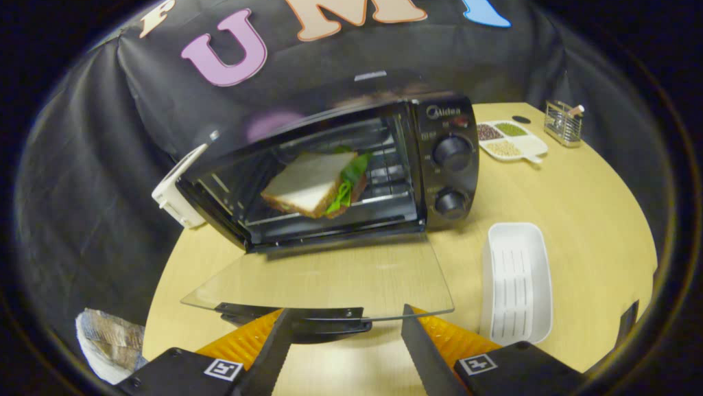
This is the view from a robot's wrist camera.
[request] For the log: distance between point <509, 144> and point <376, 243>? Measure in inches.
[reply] approx 14.6in
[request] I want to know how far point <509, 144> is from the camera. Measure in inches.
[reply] It's about 14.9in away.
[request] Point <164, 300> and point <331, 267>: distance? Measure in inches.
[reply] The distance is about 16.9in.
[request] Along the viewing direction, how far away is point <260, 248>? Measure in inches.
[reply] I'd estimate 12.5in.
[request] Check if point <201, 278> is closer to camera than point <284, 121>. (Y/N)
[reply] N.
